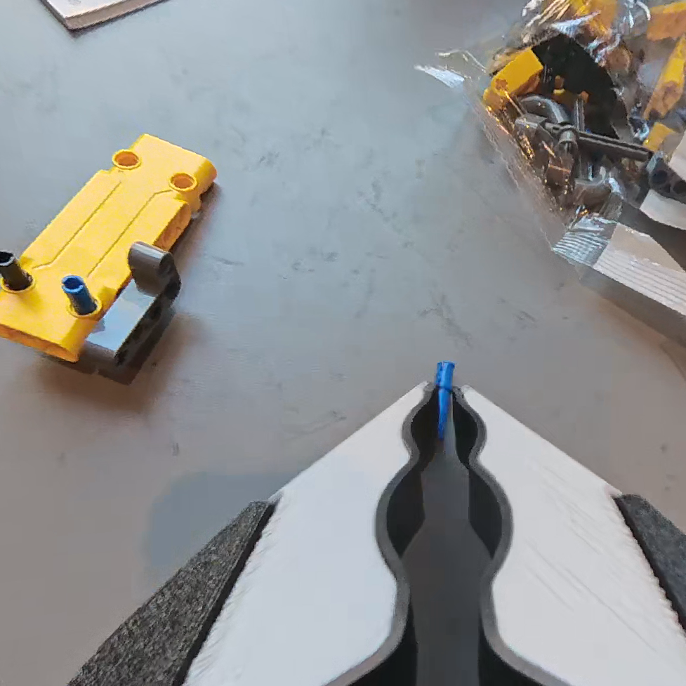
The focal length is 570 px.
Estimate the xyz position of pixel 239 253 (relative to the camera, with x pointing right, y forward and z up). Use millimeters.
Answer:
(-27, 184, 23)

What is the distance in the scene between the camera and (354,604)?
7.2 cm

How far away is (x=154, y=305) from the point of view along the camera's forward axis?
0.160 meters

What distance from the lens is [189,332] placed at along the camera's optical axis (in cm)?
17.1

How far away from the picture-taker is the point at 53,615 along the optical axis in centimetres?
13.6

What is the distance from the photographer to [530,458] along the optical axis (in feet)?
0.328

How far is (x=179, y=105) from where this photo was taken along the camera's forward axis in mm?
209

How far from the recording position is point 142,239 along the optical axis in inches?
6.70

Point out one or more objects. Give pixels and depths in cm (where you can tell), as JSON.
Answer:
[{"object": "small blue pin", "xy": [444, 396]}, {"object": "grey connector", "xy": [143, 301], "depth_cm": 15.9}, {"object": "black pin", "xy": [10, 270], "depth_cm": 15.3}, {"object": "grey table", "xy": [288, 82], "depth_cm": 21.5}]

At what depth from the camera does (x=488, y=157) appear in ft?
0.669
